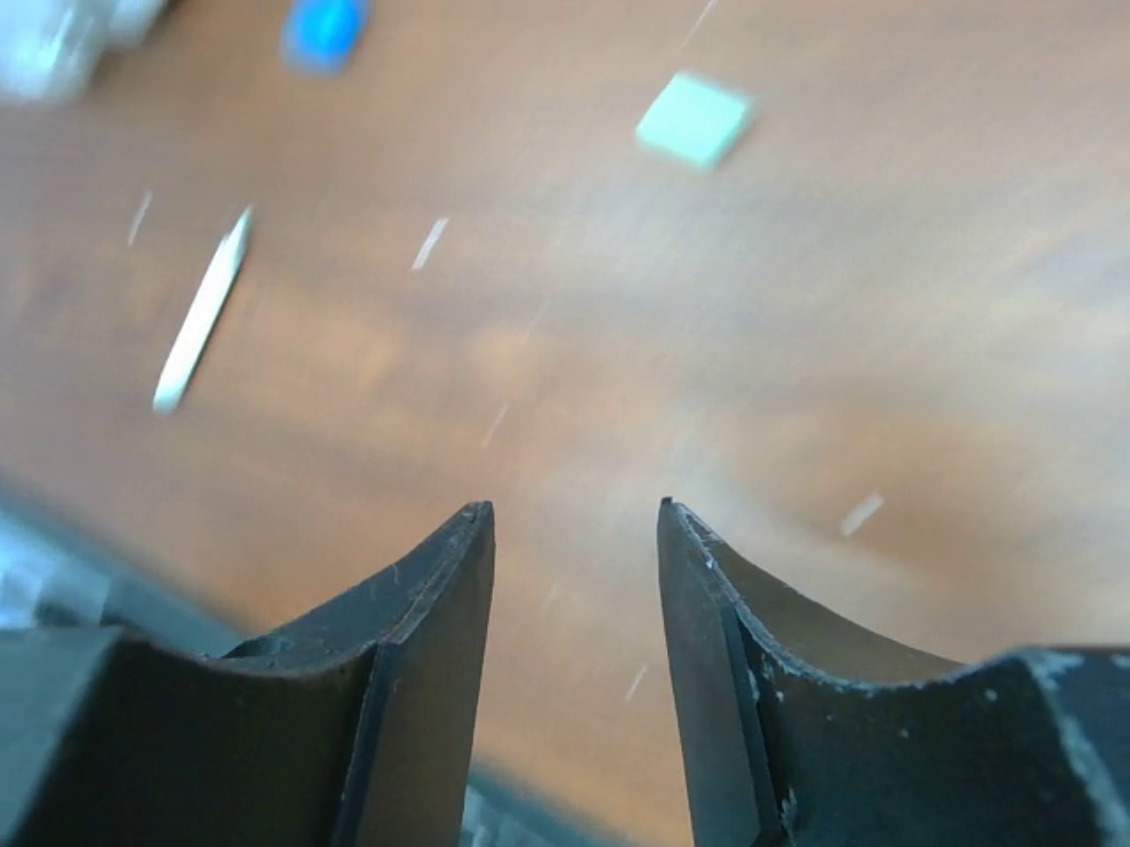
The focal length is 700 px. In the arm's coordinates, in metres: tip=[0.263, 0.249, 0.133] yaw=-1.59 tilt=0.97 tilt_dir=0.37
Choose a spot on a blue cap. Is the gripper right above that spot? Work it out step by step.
Blue cap: at (327, 27)
Where the gripper would land: (734, 482)
Offset right in the picture ≈ -0.183 m
Offset up in the picture ≈ 0.204 m
Picture right, in the arm's axes = (cos(yaw), sin(yaw)) = (cos(-1.59), sin(-1.59)) = (-0.019, -1.000)
Picture up, in the arm's axes = (-sin(yaw), cos(yaw)) = (1.000, -0.019)
Move = offset right × picture right + offset up × picture up = -0.183 × (-0.019, -1.000) + 0.204 × (1.000, -0.019) = (0.207, 0.179) m
Goal = tip + move = (0.263, 0.249) + (0.207, 0.179) = (0.470, 0.428) m
Length of the move = √(0.207² + 0.179²) = 0.274 m
Lined up (within 0.02 m)? 0.274 ≥ 0.02, so no
